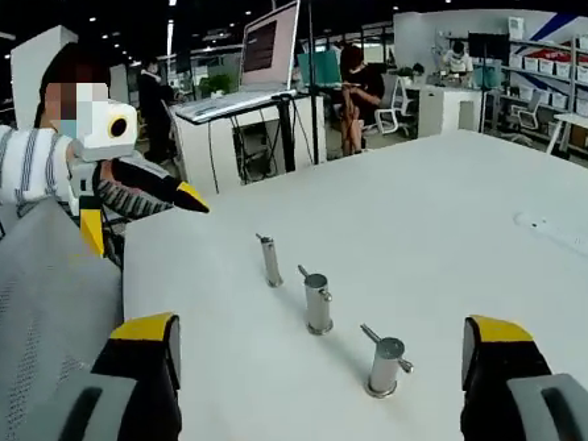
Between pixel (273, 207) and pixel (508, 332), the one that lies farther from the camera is pixel (273, 207).
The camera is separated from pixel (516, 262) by 286 mm.
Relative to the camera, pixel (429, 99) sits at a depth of 2888 mm.
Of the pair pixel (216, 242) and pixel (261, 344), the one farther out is pixel (216, 242).
